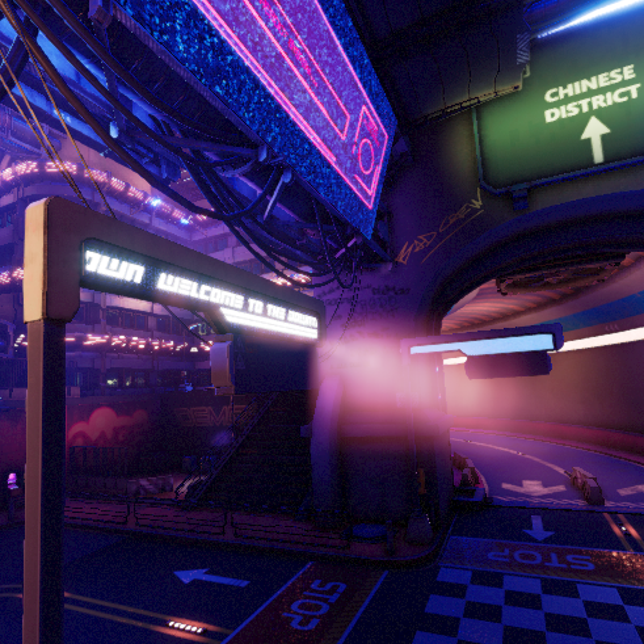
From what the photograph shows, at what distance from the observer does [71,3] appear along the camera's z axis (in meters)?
5.89

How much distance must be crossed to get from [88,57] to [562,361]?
40310 mm

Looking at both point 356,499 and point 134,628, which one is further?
point 356,499

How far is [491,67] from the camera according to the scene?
1422 centimetres

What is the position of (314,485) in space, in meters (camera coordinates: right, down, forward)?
(-0.34, 6.84, 17.11)

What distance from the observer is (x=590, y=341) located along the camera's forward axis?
3438 centimetres

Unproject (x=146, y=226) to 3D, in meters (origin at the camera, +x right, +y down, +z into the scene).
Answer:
(-15.16, -8.15, 36.37)

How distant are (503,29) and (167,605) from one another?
62.8 feet

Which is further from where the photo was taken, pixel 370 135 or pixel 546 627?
pixel 370 135

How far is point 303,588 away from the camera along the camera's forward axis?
12.0 m

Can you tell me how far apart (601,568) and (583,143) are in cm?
1414

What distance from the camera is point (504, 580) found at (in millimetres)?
11813

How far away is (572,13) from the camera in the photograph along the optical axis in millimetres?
15674

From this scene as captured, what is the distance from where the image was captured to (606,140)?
15257 mm

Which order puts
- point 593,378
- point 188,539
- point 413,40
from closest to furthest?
point 413,40 → point 188,539 → point 593,378

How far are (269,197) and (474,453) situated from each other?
2862 cm

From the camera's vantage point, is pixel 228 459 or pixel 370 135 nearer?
pixel 370 135

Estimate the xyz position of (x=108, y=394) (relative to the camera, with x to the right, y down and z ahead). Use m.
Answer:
(-15.55, 5.31, 30.06)

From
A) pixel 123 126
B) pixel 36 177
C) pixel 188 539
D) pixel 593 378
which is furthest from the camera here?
pixel 593 378

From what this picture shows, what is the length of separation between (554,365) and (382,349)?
27.5 metres

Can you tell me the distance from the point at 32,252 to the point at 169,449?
3359 centimetres

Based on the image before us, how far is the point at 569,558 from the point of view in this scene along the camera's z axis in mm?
13054

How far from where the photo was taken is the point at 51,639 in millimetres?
2880
